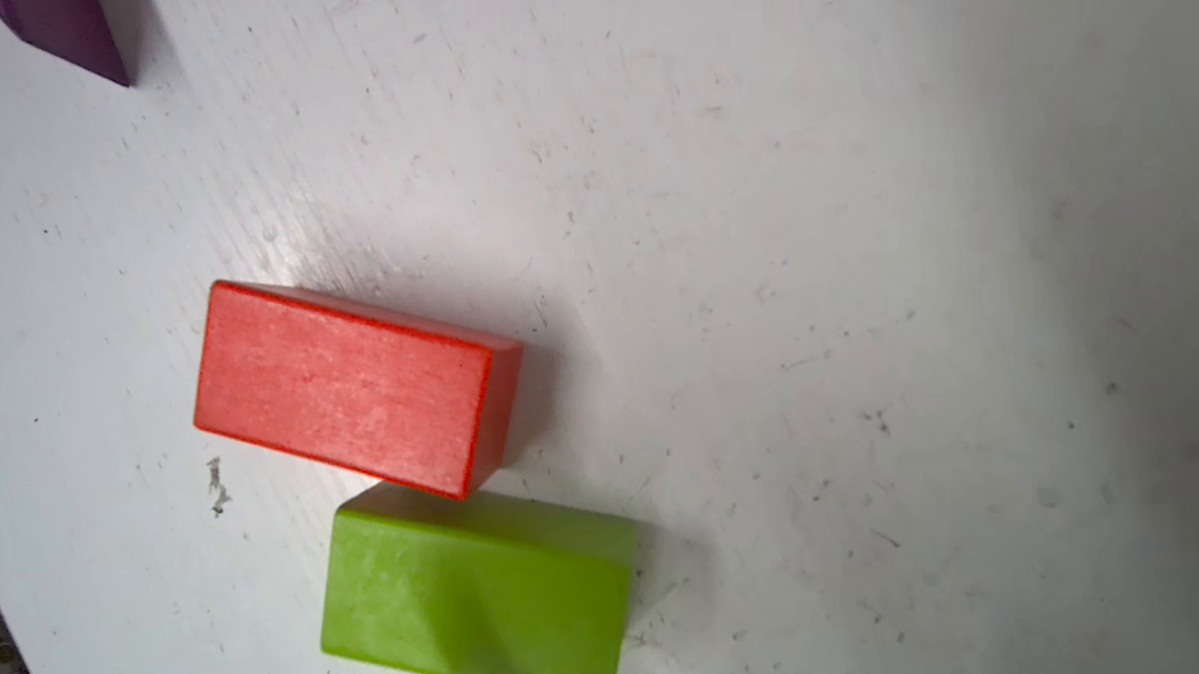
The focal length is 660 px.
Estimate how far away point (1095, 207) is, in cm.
13.6
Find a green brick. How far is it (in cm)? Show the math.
Position in the image: (472, 591)
Endpoints: (329, 560), (625, 619)
Apparent size = sqrt((625 - 329)^2 + (619 - 560)^2) = 302 px
Physical size ≈ 6.1 cm
Distance from the camera = focal length * physical size / apparent size = 660 * 6.1 / 302 = 13.3 cm
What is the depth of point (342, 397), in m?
0.132
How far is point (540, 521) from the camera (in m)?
0.144
